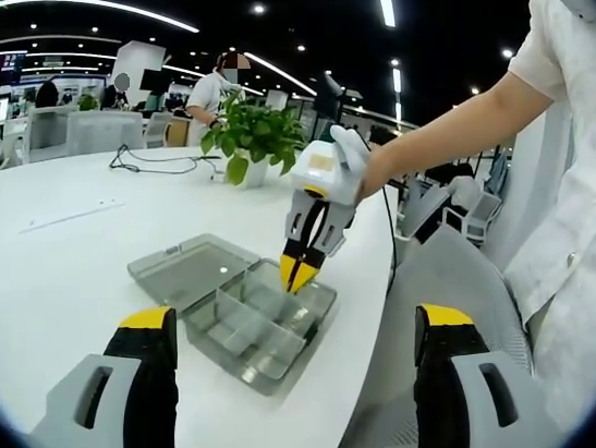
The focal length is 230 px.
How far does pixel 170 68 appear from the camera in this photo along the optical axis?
4046 mm

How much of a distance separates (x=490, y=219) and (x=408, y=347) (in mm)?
2473

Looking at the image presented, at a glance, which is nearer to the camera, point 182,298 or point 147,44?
point 182,298

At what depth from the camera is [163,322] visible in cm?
8.3

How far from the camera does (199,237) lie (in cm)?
34.8

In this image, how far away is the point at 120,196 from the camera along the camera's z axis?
436 mm

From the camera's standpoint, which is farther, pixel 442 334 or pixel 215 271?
pixel 215 271

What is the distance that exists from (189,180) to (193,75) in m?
5.425

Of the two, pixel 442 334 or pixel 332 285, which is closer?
pixel 442 334

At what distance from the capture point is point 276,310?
0.956ft

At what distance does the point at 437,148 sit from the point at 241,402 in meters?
0.368

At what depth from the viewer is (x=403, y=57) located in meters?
2.983

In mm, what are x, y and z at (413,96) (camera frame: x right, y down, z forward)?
(2713, -2906, 4231)

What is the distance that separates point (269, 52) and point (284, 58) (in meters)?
0.377

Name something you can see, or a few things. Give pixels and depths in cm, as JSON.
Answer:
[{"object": "box", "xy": [256, 331], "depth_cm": 21.7}, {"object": "potted plant", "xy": [250, 140], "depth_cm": 64.7}]

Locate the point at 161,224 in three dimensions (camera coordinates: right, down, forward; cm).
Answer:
(-27.0, 0.4, 39.9)

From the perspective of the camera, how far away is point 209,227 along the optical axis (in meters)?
0.446

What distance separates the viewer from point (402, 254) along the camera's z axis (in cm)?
116.1
